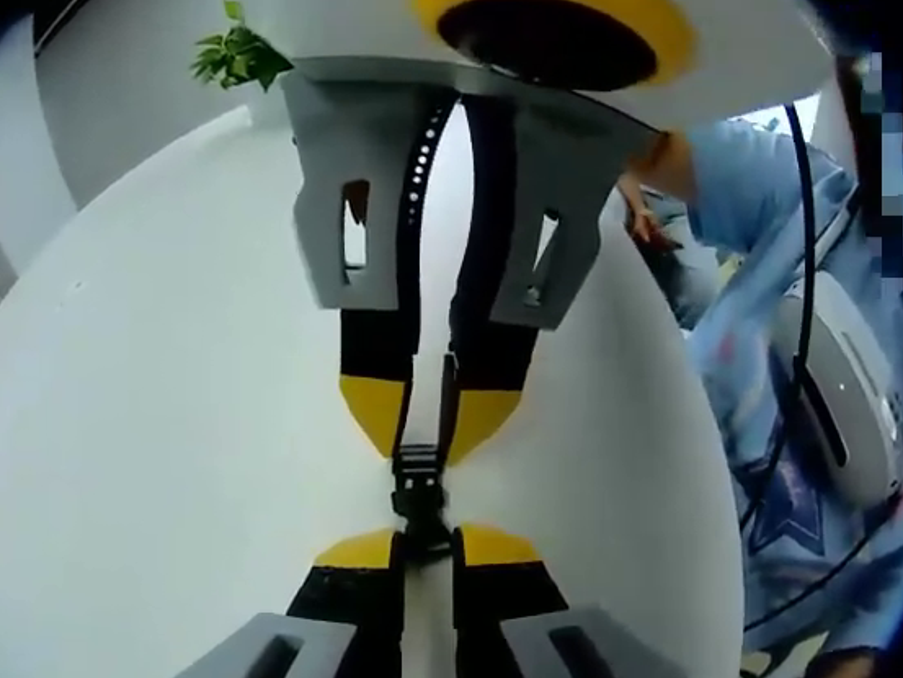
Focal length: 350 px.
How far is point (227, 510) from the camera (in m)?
0.13
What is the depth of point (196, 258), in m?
0.25
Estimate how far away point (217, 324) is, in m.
0.20
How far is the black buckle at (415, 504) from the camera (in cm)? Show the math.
Real span ≈ 2.0 cm
Endpoints: (392, 507), (444, 501)
Span in pixels = sqrt((444 - 392)^2 + (507 - 501)^2) = 52 px
Distance = focal length * real span / span in pixels = 350 * 2.0 / 52 = 13.5 cm
